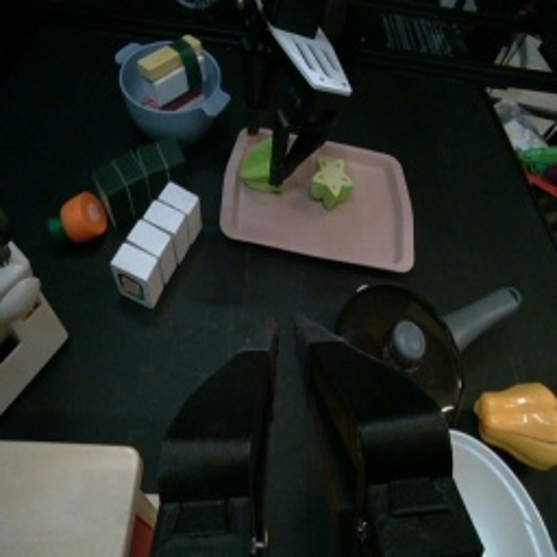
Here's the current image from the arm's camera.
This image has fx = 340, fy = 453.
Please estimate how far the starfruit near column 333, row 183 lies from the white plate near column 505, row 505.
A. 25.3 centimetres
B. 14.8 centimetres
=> A
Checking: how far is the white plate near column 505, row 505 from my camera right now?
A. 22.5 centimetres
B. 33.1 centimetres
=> A
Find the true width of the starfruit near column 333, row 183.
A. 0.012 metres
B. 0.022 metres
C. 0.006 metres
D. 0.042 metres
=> D
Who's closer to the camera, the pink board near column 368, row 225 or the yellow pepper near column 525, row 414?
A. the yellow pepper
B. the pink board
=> A
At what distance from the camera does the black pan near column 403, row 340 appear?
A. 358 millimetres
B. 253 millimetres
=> B
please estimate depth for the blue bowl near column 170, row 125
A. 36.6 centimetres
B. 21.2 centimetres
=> A
